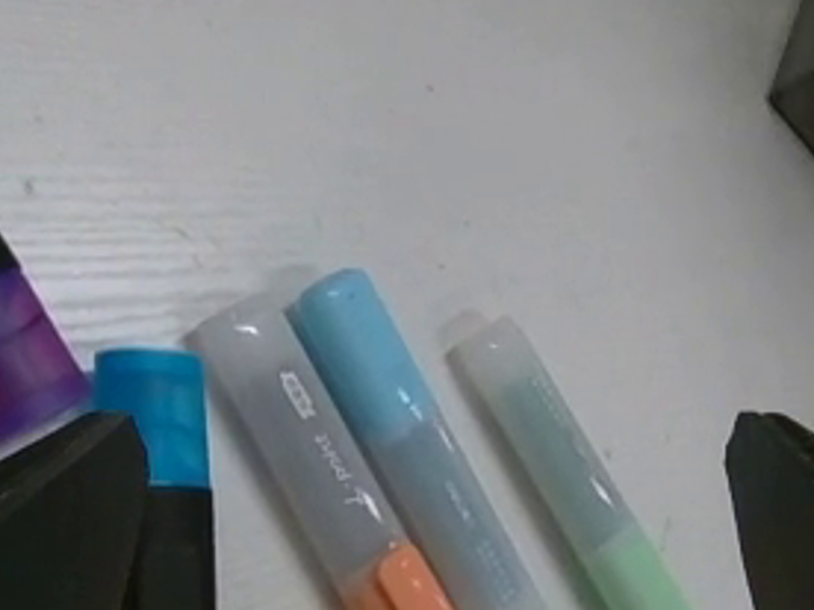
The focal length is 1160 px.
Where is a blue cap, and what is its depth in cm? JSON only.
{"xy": [340, 319], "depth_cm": 30.0}
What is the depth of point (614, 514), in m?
0.344
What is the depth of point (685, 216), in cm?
45.2
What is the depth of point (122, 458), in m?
0.142
